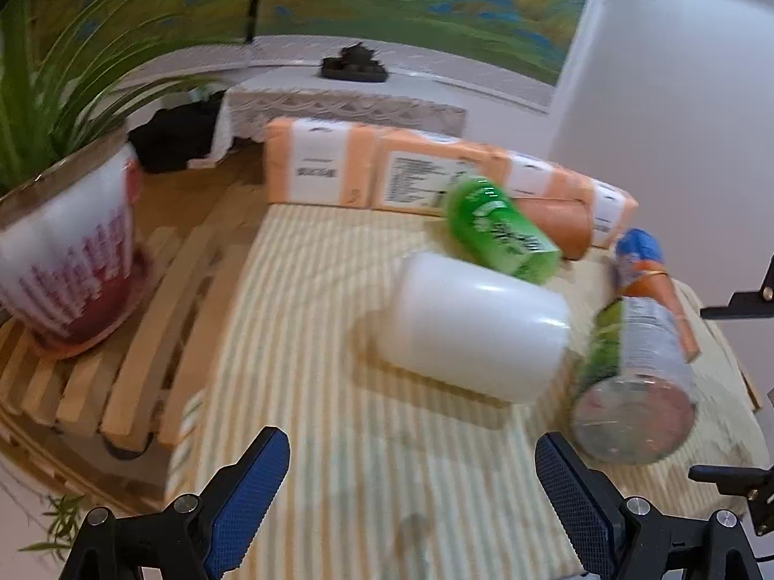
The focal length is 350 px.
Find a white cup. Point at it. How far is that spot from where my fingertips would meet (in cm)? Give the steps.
Where the fingertips would meet: at (412, 423), depth ≈ 13.1 cm
White cup: at (463, 324), depth ≈ 17.6 cm
Ahead = object depth - fingertip depth = 17.6 - 13.1 = 4.5 cm
Right of the fingertips ≈ 2.6 cm
Down from the fingertips ≈ -3.9 cm
Distance = sqrt(ahead^2 + right^2 + down^2) = sqrt(4.5^2 + 2.6^2 + (-3.9)^2) = 6.5 cm
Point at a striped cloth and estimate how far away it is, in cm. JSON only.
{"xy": [412, 501], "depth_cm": 16.8}
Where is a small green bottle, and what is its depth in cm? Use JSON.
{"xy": [482, 214], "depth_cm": 29.1}
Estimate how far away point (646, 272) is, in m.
0.281
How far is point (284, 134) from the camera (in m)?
0.279
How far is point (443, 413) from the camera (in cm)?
20.9
